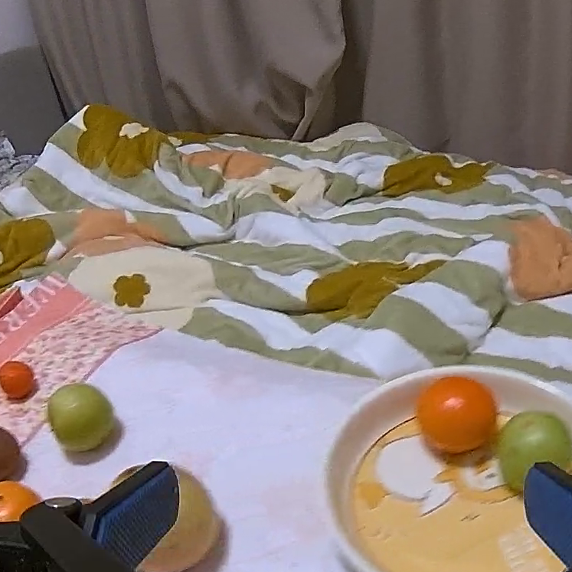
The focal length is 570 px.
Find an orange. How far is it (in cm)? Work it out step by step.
Pixel: (455, 410)
Opposite edges: (419, 426), (495, 401)
Size in the image = √((495 − 419)² + (426 − 401)²) = 80 px
Actual size ≈ 5.5 cm
Depth = focal length × actual size ÷ size in the image = 570 × 5.5 ÷ 80 = 39.2 cm
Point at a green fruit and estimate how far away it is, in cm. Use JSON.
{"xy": [532, 437], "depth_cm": 34.6}
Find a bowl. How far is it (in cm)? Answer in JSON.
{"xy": [387, 406], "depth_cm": 41.2}
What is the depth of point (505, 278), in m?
0.860
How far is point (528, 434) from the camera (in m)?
0.348
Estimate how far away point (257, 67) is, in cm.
140.1
